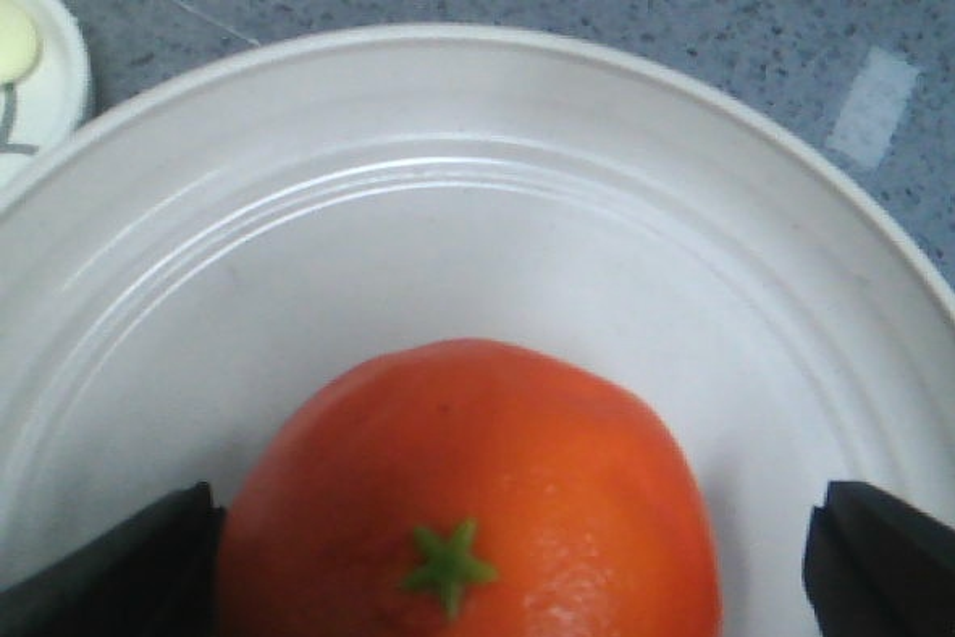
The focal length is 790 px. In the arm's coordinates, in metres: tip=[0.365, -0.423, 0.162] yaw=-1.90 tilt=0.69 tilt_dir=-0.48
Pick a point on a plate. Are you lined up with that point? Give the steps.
Plate: pixel (320, 202)
Spot straight below the gripper: (515, 582)
Offset right in the image ≈ -0.036 m
Offset up in the image ≈ 0.069 m
Image right, in the arm's axes = (cos(yaw), sin(yaw)) = (cos(-1.90), sin(-1.90)) = (-0.323, -0.946)
Image up, in the arm's axes = (-sin(yaw), cos(yaw)) = (0.946, -0.323)
Move = offset right × image right + offset up × image up = -0.036 × (-0.323, -0.946) + 0.069 × (0.946, -0.323) = (0.077, 0.012) m
Goal = tip + move = (0.365, -0.423) + (0.077, 0.012) = (0.442, -0.411) m
Distance to move = √(0.077² + 0.012²) = 0.078 m
Lined up (within 0.02 m)? 0.078 ≥ 0.02, so no
